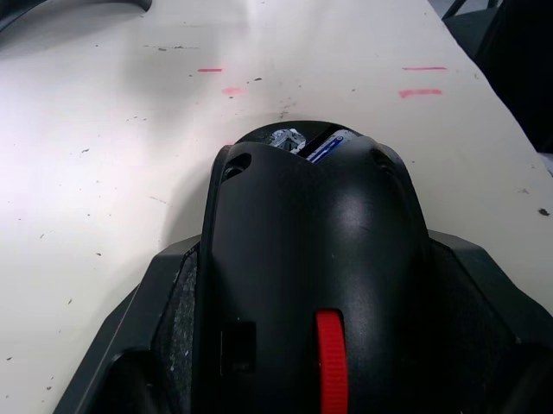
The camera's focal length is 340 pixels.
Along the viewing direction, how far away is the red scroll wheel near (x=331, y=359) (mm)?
62 mm

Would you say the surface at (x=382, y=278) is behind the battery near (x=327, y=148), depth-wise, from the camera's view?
No

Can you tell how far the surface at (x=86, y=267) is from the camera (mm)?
112 mm

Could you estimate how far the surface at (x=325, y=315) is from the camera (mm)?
70 mm

